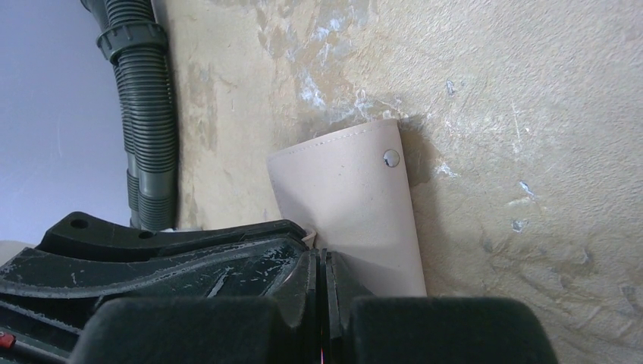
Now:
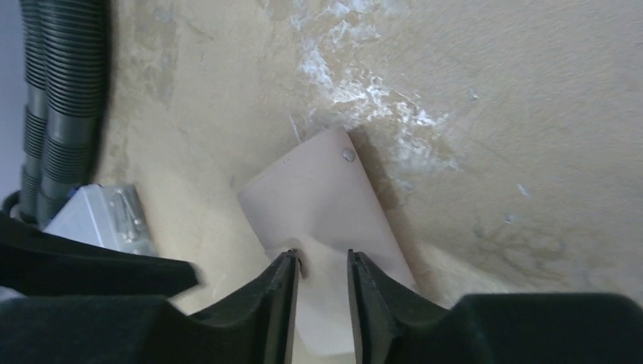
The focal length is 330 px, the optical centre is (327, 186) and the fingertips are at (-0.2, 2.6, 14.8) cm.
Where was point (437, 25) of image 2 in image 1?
[404, 23]
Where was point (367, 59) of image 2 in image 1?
[350, 74]
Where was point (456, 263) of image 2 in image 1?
[470, 286]
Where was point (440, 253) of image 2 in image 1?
[451, 275]
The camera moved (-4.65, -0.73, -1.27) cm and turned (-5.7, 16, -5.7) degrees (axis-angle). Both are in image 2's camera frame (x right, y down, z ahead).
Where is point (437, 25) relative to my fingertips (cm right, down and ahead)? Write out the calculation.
In image 1: (404, 23)
Lens distortion: small
Without the rotation = (404, 23) rotated by (5.7, -16, 5.7) degrees = (330, -10)
Parallax in x = 330 − 437 = -107 px
Pixels from centre = 330 − 327 = 3 px
Depth = (focal length × move right − pixels from centre × move ahead) / parallax = (330 × (-4.65) − 3 × (-1.27)) / (-107) = (-1534.5 − (-3.81)) / (-107) = -1530.69 / (-107) = 14.3 cm
Right of the camera = (x − centre x) × depth / focal length = (437 − 327) × 14.3 / 330 = 4.8 cm
Down from the camera = (y − centre y) × depth / focal length = (25 − 186) × 14.3 / 330 = -7.0 cm
From the fingertips = (right, down, depth) − fingertips = (4.8, -7.0, 14.3) − (-0.2, 2.6, 14.8) = (5.0, -9.6, -0.5) cm
Between the fingers? no
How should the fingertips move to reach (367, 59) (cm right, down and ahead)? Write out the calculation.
In image 1: (350, 74)
Lens distortion: small
Without the rotation = (350, 74) rotated by (5.7, -16, 5.7) degrees = (269, 32)
Parallax in x = 269 − 367 = -98 px
Pixels from centre = 269 − 327 = -58 px
Depth = (focal length × move right − pixels from centre × move ahead) / parallax = (330 × (-4.65) − (-58) × (-1.27)) / (-98) = (-1534.5 − 73.66) / (-98) = -1608.16 / (-98) = 16.4 cm
Right of the camera = (x − centre x) × depth / focal length = (367 − 327) × 16.4 / 330 = 2.0 cm
Down from the camera = (y − centre y) × depth / focal length = (59 − 186) × 16.4 / 330 = -6.3 cm
From the fingertips = (right, down, depth) − fingertips = (2.0, -6.3, 16.4) − (-0.2, 2.6, 14.8) = (2.2, -8.9, 1.6) cm
Between the fingers? no
